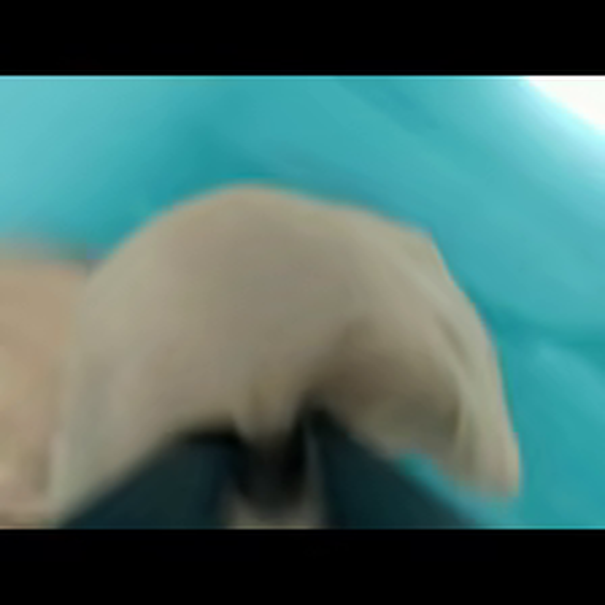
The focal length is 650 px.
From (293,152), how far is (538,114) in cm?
18.0

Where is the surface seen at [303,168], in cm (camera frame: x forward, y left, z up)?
(46.7, -1.6, 10.4)

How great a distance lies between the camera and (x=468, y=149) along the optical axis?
1.528ft

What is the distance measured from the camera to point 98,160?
47.5 cm

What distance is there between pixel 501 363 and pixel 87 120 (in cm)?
34.6

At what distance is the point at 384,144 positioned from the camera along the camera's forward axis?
0.469 m

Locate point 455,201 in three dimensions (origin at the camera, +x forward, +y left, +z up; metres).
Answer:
(0.459, -0.122, 0.079)

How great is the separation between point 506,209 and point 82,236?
0.301 m

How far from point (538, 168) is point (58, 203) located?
1.131ft

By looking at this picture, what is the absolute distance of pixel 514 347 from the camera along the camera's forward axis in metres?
0.438

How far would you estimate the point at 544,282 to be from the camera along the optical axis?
0.445m

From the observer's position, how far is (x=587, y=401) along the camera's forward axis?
1.410ft

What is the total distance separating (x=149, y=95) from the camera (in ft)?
1.599

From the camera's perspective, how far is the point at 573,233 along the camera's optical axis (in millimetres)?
451

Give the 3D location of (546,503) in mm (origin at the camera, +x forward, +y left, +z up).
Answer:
(419, -171, -123)

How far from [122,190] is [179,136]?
5.8cm

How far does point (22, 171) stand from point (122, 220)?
0.086m

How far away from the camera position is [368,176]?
464mm
